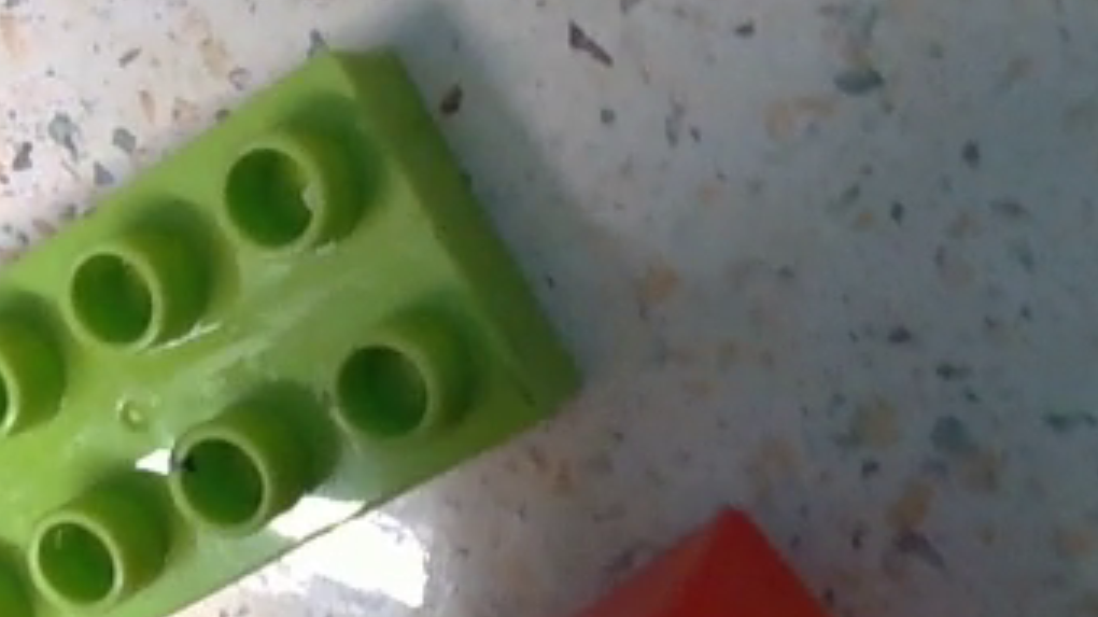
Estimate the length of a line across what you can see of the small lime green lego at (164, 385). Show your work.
True size ≈ 3.1 cm
Endpoints: (73, 228), (265, 560)
Size in the image = √((265 - 73)² + (560 - 228)²) = 384 px
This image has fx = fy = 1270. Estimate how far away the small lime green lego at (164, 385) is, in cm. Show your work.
Depth = focal length · true size / size in the image = 1270 · 3.1 / 384 = 10.3 cm
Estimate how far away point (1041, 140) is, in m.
0.091
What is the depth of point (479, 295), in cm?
9.4
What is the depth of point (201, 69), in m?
0.104
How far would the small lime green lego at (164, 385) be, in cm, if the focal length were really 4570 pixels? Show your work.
Depth = focal length · true size / size in the image = 4570 · 3.1 / 384 = 36.9 cm
